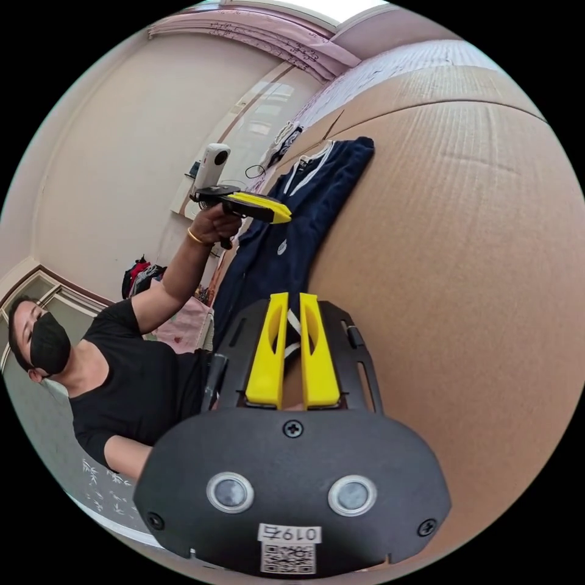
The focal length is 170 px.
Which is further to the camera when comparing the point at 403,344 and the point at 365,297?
the point at 365,297

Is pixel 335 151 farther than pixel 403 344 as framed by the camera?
Yes

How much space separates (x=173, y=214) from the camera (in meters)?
1.607

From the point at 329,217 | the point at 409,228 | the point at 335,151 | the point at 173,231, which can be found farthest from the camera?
the point at 173,231

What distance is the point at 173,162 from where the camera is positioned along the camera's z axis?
1.320 metres

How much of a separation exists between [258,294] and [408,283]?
336mm

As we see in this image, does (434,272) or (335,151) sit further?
(335,151)

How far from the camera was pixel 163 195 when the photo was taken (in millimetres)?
1460

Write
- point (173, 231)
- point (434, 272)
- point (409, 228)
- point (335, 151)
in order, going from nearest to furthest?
point (434, 272)
point (409, 228)
point (335, 151)
point (173, 231)

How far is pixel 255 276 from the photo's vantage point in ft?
1.546

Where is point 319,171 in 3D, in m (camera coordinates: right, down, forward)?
(0.062, -0.312, 0.359)

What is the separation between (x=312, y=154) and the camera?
19.13 inches

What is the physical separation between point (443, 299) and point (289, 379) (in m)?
0.225

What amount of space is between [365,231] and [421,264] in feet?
0.323

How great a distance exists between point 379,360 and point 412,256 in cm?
11.2

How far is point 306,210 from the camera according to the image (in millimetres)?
340

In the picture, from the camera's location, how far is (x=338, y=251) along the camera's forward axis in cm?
25.0

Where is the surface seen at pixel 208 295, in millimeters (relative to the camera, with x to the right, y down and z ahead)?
(-926, -11, 1721)

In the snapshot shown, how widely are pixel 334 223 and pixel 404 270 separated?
161 millimetres

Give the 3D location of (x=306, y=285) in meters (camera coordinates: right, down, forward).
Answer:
(0.019, -0.018, 0.262)

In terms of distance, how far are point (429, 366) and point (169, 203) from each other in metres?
2.427

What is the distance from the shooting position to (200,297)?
69.15 inches

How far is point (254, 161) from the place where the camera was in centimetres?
150.5
